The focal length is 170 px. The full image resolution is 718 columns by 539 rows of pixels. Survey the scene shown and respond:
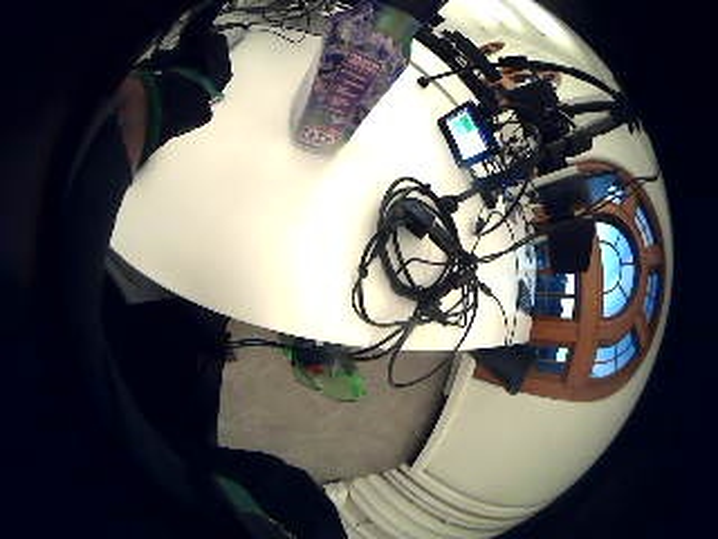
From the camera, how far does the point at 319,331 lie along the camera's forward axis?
15.6 centimetres

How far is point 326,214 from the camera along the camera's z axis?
173mm

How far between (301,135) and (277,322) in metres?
0.181

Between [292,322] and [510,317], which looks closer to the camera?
[292,322]

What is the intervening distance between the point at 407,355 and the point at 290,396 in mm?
989

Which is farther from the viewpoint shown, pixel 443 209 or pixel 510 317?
pixel 510 317

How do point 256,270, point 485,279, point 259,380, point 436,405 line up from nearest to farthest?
point 256,270 < point 485,279 < point 259,380 < point 436,405

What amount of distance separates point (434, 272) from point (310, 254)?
0.618 feet

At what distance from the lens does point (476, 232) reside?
33.1cm

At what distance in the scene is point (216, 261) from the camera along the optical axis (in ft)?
0.379

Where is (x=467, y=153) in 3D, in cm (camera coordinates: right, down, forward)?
(23.0, -23.6, 29.9)

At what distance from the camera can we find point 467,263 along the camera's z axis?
0.792ft

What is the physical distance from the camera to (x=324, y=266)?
0.167 metres

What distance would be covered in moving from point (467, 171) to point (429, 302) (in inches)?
14.07

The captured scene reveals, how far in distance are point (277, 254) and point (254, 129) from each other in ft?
0.481

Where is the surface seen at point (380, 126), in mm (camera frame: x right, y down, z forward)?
(25, -213, 226)

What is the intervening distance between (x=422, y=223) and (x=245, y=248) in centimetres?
19.0

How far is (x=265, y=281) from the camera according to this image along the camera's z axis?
137mm

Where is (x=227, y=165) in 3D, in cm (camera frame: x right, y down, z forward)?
(-13.5, -9.3, 12.2)

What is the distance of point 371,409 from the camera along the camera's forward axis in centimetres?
117.9

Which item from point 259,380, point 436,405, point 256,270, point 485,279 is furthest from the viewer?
point 436,405

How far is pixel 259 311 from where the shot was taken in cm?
13.1
